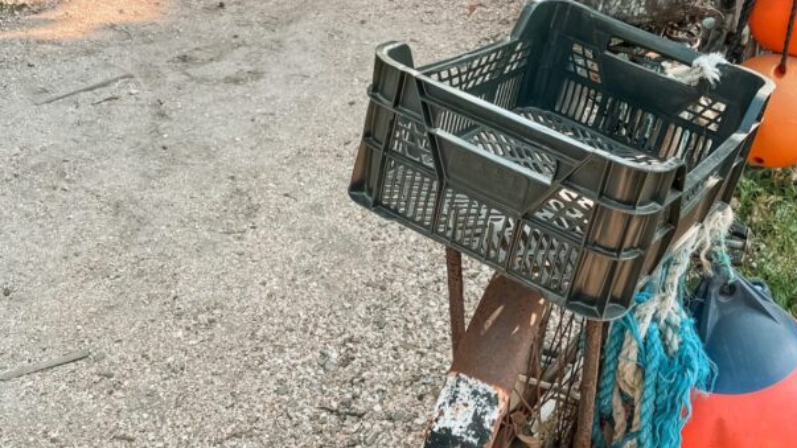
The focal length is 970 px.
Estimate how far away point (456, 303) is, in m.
1.843
